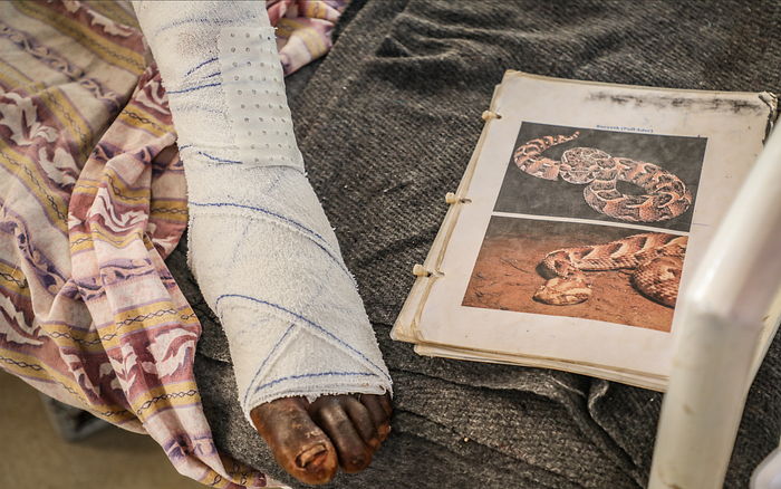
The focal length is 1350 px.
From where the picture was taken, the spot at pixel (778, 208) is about 70 centimetres away.
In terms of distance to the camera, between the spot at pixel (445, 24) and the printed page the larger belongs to the spot at pixel (445, 24).
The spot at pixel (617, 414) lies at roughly 90 centimetres from the camera.
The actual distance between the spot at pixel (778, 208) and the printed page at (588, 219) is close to 33 centimetres.
